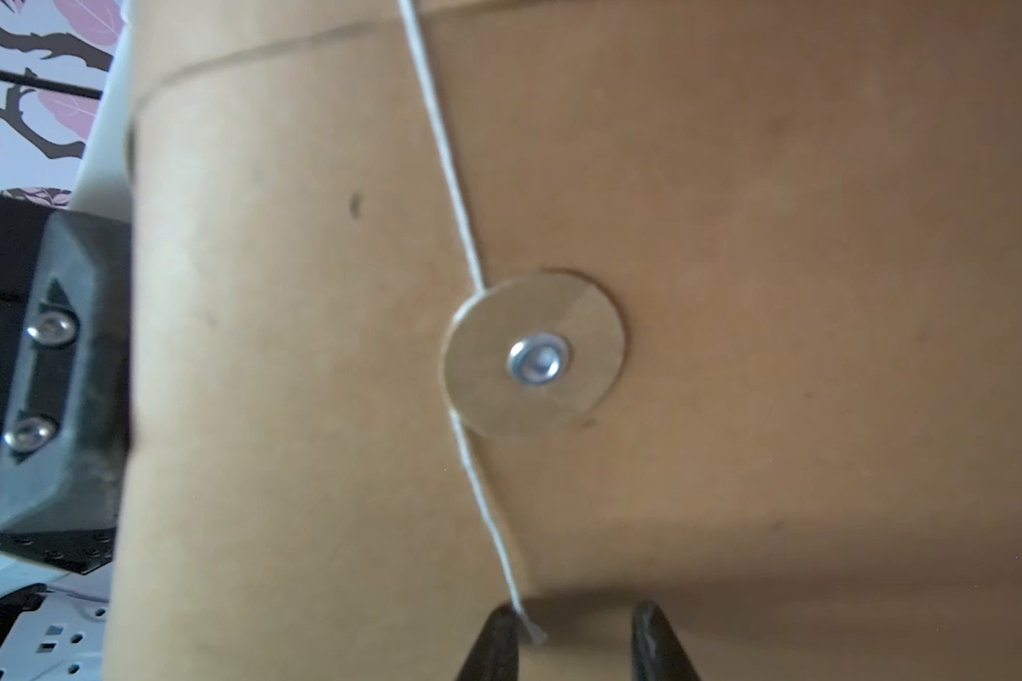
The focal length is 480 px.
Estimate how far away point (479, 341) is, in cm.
7.0
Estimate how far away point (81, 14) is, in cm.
44.6
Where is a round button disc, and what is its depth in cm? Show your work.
Pixel: (532, 354)
Endpoints: (441, 381), (622, 326)
Size in pixels = sqrt((622 - 441)^2 + (381 - 326)^2) = 189 px
Real size: about 2.8 cm
Distance = focal length * real size / size in pixels = 480 * 2.8 / 189 = 7.1 cm
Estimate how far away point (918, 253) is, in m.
0.069
